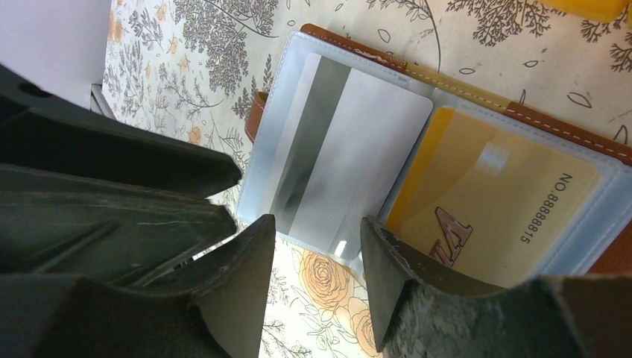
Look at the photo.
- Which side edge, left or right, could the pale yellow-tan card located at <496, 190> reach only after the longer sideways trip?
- left
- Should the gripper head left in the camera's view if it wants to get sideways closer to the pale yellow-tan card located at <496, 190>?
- no
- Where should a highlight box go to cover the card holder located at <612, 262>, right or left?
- right
